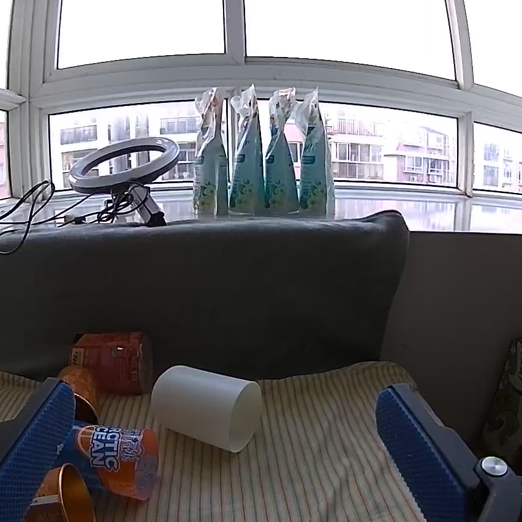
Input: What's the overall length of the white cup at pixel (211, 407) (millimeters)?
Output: 113 millimeters.
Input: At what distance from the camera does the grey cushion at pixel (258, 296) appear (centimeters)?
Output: 49.4 centimeters.
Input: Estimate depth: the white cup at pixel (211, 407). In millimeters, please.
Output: 336 millimeters.
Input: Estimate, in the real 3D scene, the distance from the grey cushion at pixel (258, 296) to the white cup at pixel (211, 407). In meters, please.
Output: 0.194 meters.
